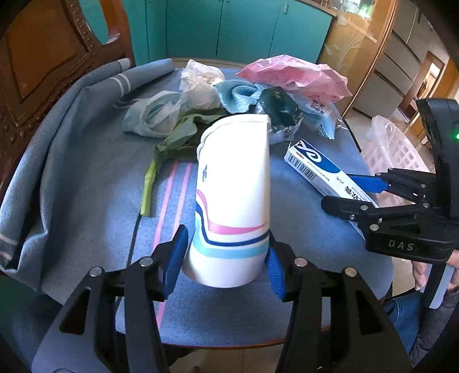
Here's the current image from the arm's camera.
> Where should a text box go to avoid covering the blue cloth seen at <85, 186>, right or left? Answer in JSON.
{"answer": "right"}
> Where, left or right, would the blue cloth seen at <85, 186> be in a top-bottom flipped copy of the picture? Answer in JSON.
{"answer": "left"}
